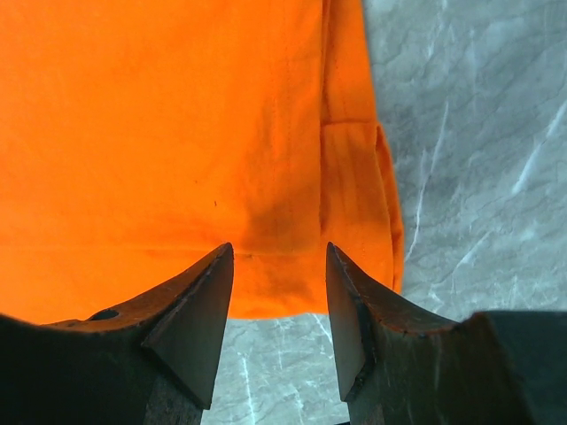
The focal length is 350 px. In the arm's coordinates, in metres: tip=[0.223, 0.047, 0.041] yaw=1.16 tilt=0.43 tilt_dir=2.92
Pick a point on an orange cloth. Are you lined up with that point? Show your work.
Orange cloth: pixel (172, 128)
Spot straight below the gripper: (283, 229)
Error right in the picture: about -0.052 m
Error up in the picture: about 0.046 m
Picture right, in the arm's axes = (cos(yaw), sin(yaw)) = (cos(1.16), sin(1.16)) = (0.399, 0.917)
Picture up, in the arm's axes = (-sin(yaw), cos(yaw)) = (-0.917, 0.399)
Move = error right * picture right + error up * picture up = -0.052 * (0.399, 0.917) + 0.046 * (-0.917, 0.399) = (-0.063, -0.029) m
New position = tip + move = (0.223, 0.047) + (-0.063, -0.029) = (0.160, 0.018) m
Length of the move = sqrt((-0.063)^2 + (-0.029)^2) = 0.069 m
Lined up (within 0.02 m)? 0.069 >= 0.02, so no
